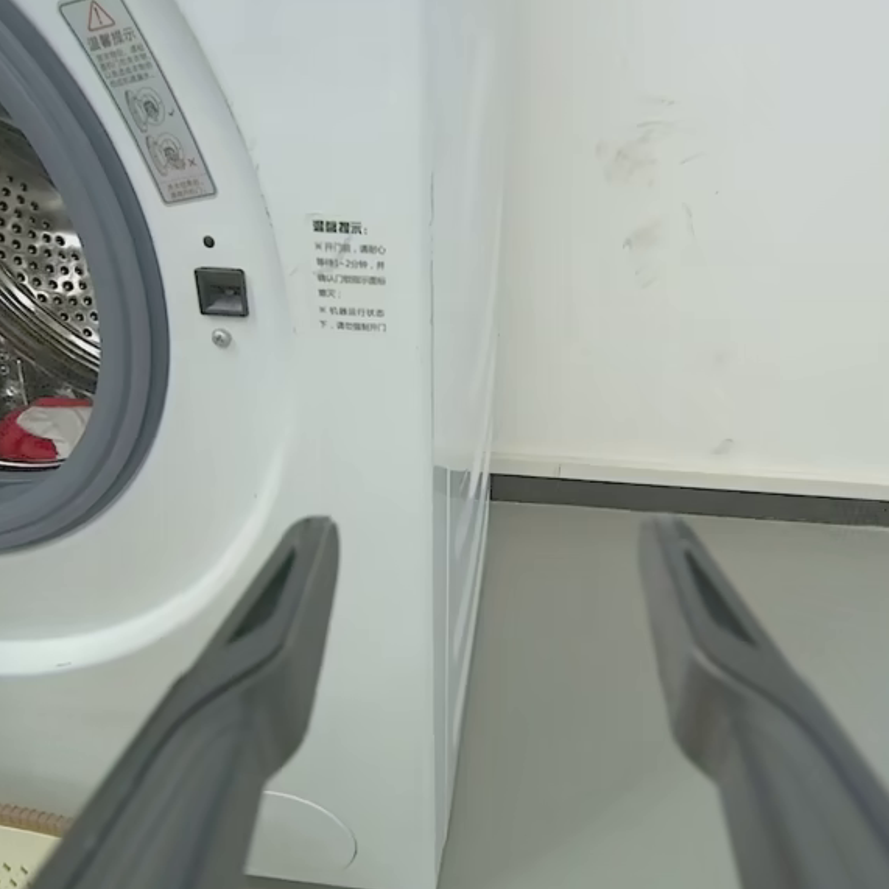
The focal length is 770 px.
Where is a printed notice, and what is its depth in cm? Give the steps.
Location: (352, 276)
Opposite edges: (348, 218), (348, 333)
Size in the image = 333 − 218 = 115 px
Real size ≈ 4.8 cm
Depth = focal length × real size / size in the image = 770 × 4.8 / 115 = 32.1 cm
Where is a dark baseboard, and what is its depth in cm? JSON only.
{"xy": [533, 491], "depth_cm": 108.0}
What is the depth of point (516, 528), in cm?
104.3
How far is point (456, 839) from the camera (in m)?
0.650
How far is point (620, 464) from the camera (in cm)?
103.2
